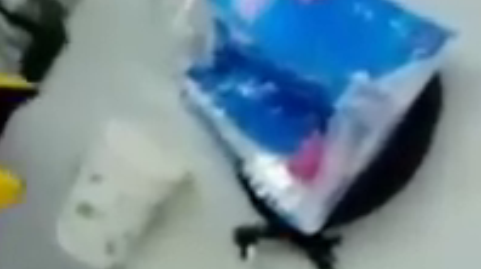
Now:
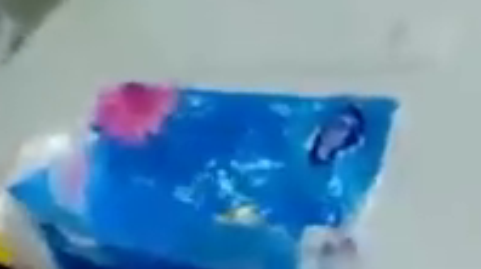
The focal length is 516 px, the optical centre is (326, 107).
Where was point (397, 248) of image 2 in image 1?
out of view
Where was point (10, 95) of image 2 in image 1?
out of view
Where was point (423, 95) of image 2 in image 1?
out of view
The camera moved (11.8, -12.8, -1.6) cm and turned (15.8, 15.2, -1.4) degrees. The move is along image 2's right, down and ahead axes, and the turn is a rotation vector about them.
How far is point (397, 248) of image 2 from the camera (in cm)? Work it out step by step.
Same point in image 1: out of view, so can't triangulate
Depth ≈ 26.7 cm
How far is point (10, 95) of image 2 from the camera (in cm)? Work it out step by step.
Same point in image 1: out of view, so can't triangulate
Depth ≈ 64.8 cm
